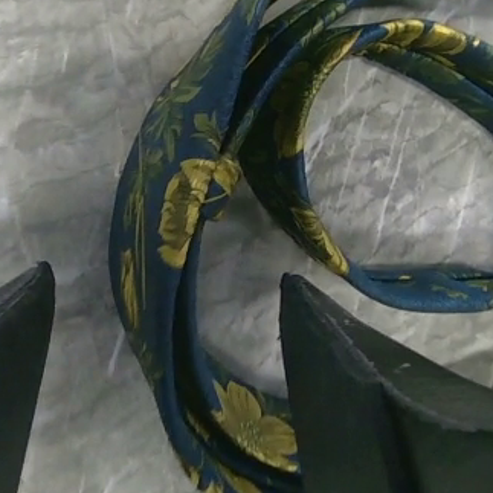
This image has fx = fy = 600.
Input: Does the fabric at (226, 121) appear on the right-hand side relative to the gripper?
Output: Yes
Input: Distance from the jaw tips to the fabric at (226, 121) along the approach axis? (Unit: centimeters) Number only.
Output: 1.7
